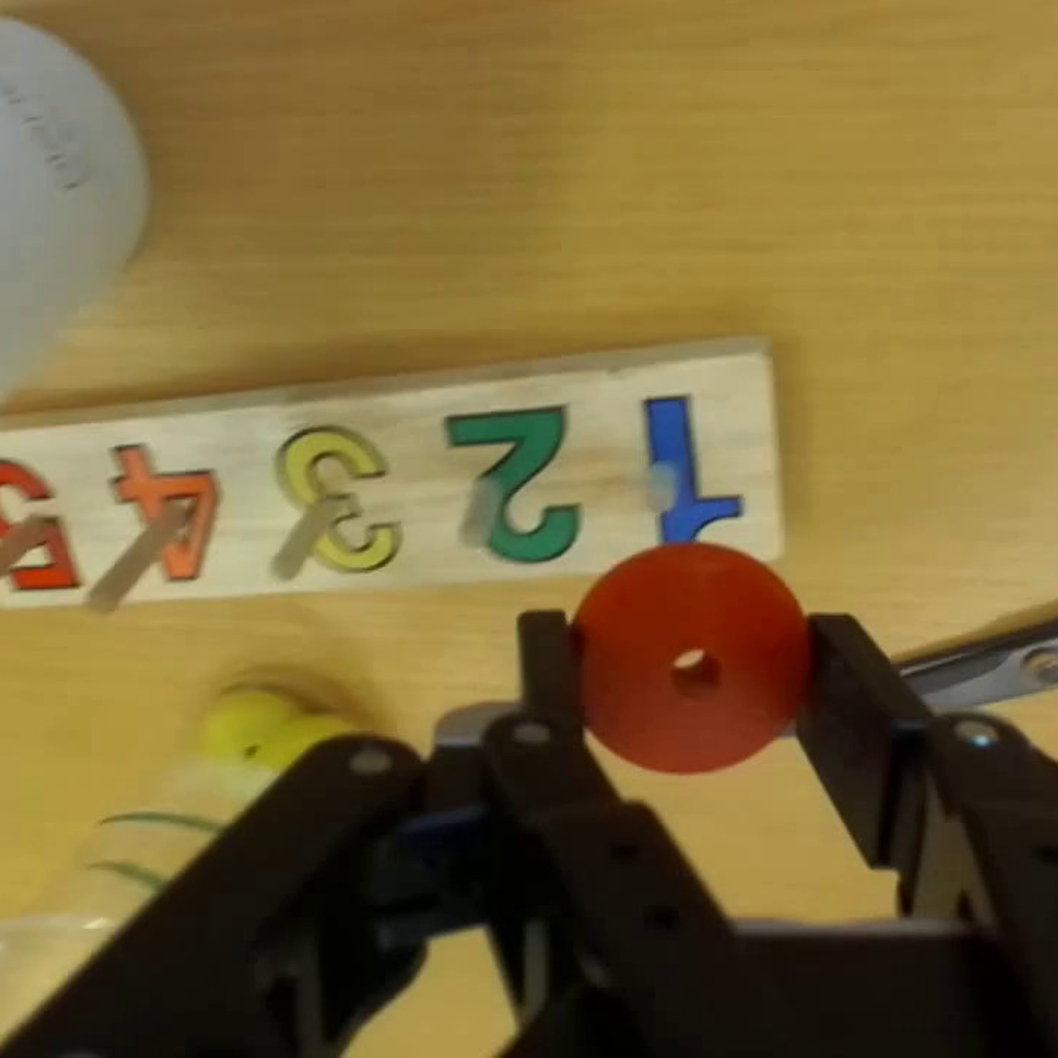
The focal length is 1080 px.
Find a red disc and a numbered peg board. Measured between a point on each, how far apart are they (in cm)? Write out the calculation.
Red disc: pixel (689, 619), depth ≈ 15.6 cm
Numbered peg board: pixel (553, 428), depth ≈ 24.8 cm
Offset in the image plane ≈ 4.0 cm
Depth offset = 24.8 - 15.6 = 9.2 cm
Total distance = sqrt(offset in the image plane^2 + depth offset^2) = sqrt(4.0^2 + 9.2^2) = 10.0 cm
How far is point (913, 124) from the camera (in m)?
0.210
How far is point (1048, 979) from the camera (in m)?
0.079
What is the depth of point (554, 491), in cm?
25.8
